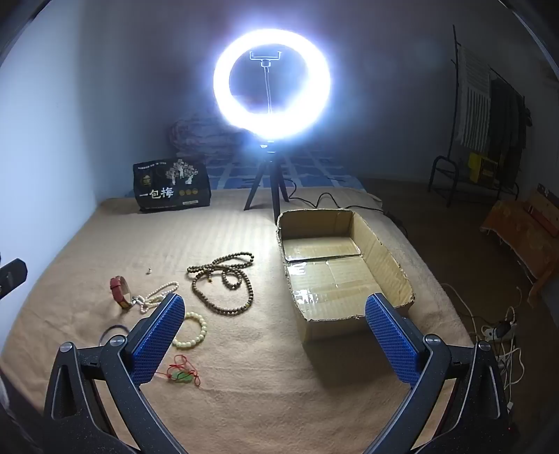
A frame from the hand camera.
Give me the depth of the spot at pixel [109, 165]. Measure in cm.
64.2cm.
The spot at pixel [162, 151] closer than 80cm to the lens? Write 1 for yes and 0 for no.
0
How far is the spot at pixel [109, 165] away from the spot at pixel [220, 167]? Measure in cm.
52.0cm.
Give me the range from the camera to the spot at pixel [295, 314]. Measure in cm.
29.6cm.
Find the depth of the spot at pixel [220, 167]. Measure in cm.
96.4cm.
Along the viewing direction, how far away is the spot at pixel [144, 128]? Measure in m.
0.859m.
